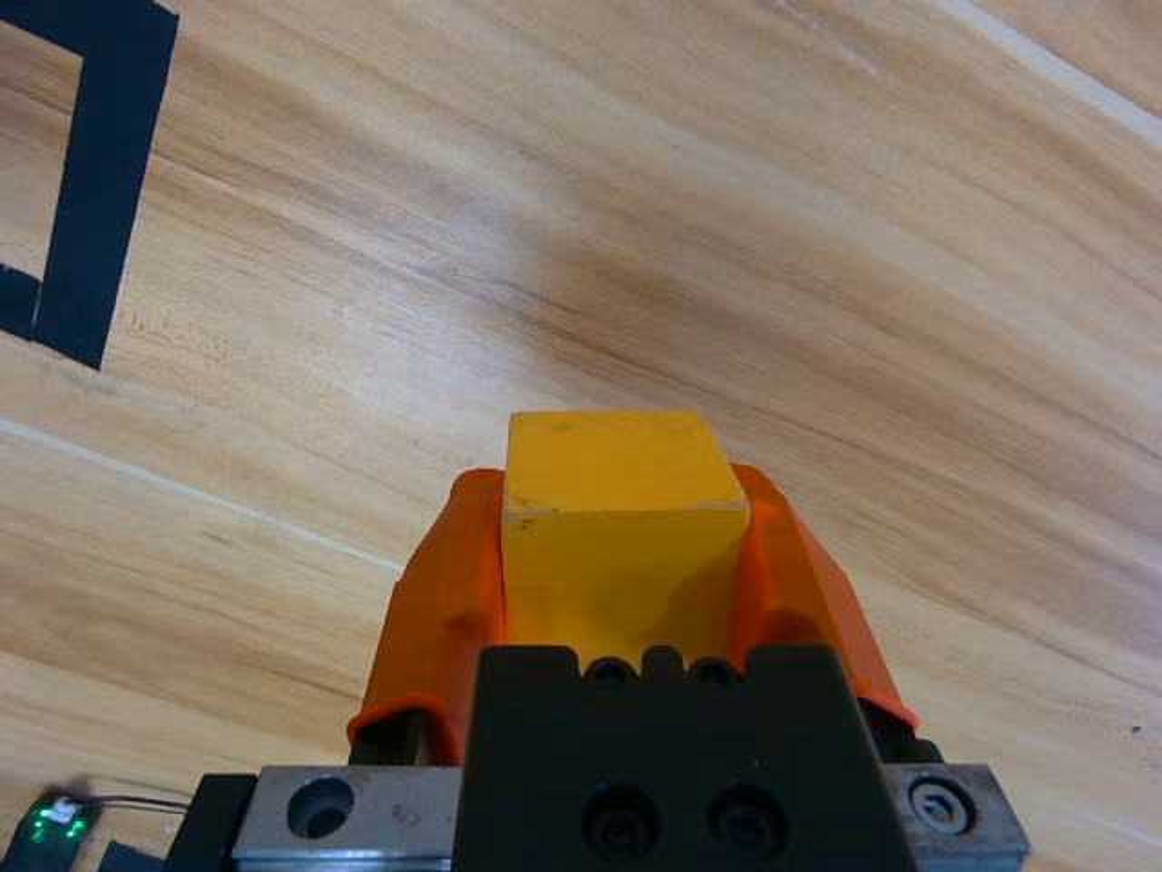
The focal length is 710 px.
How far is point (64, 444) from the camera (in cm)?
22.2
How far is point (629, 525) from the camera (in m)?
0.117
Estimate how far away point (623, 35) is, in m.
0.183
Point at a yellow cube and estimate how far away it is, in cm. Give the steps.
Location: (627, 513)
Edge pixels: (503, 540), (741, 540)
Apparent size = 741 - 503 = 238 px
Real size: about 4.0 cm
Distance from the camera = focal length * real size / apparent size = 710 * 4.0 / 238 = 11.9 cm
